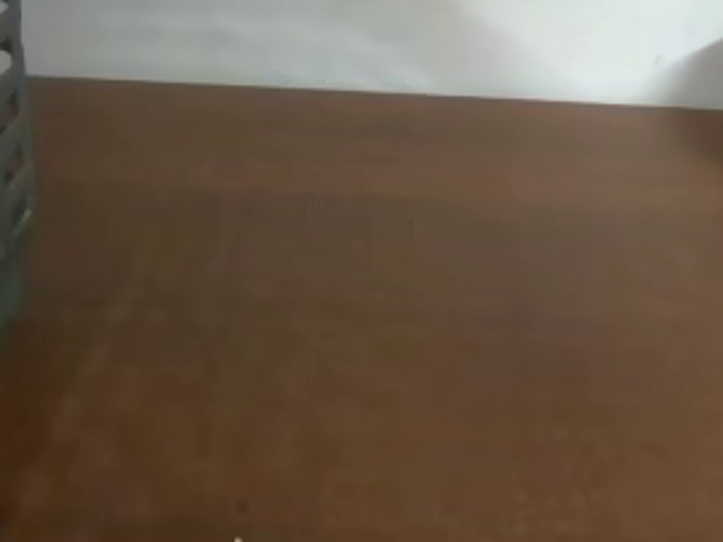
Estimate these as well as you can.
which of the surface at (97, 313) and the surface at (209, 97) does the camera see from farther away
The surface at (209, 97)
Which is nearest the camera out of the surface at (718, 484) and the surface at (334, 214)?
The surface at (718, 484)
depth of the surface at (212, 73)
63.1 centimetres
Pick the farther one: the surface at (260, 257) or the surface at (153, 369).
The surface at (260, 257)
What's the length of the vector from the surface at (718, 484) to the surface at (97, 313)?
27.4 centimetres
